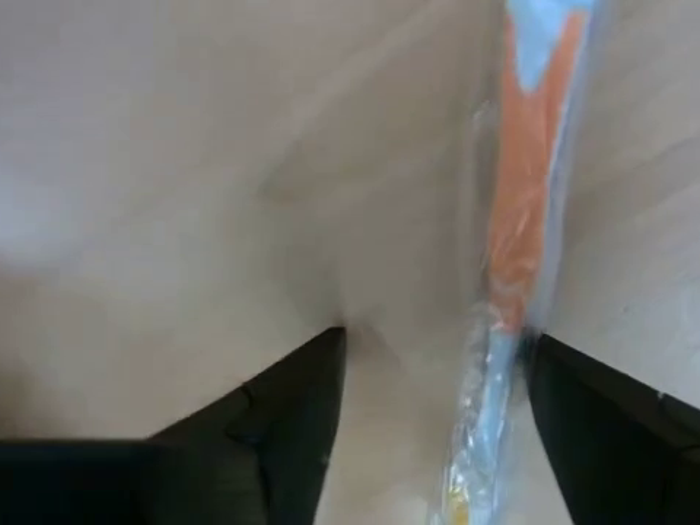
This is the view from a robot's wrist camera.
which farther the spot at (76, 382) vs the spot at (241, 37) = the spot at (76, 382)
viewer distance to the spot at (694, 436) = 5.7 cm
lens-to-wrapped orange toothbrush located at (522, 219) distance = 8.6 cm
